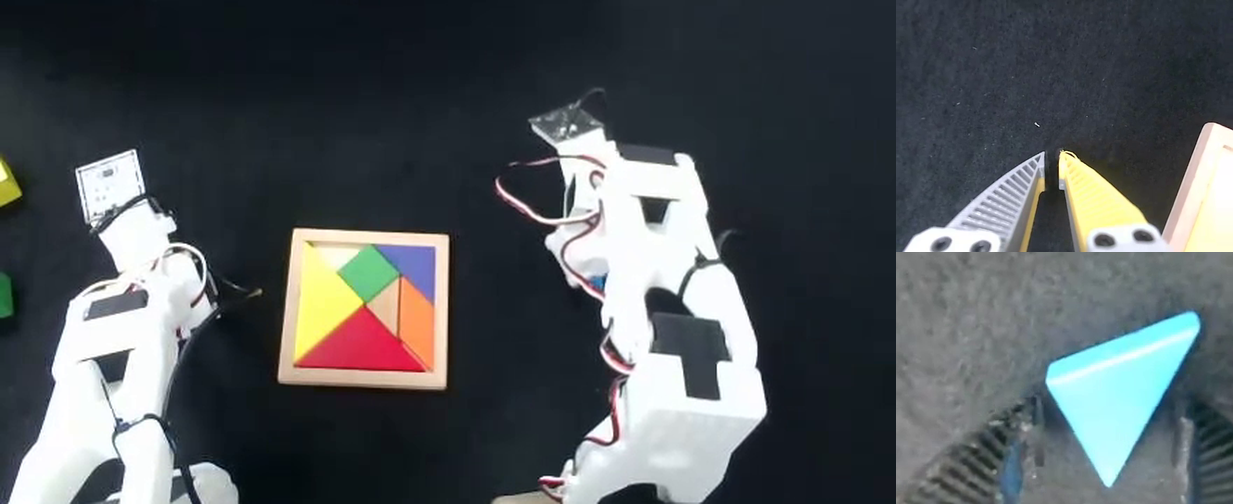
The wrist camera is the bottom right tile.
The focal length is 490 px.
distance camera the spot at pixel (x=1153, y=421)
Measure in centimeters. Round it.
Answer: Depth: 12 centimeters.
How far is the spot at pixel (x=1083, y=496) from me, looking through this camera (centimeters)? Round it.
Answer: Its depth is about 13 centimeters.
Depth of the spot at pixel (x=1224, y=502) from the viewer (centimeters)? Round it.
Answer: Roughly 9 centimeters.
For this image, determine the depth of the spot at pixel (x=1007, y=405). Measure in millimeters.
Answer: 120 millimeters from the camera.
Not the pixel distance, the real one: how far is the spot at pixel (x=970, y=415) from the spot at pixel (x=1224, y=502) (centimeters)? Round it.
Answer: 6 centimeters or so.
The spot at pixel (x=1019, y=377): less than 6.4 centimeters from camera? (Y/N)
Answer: N.
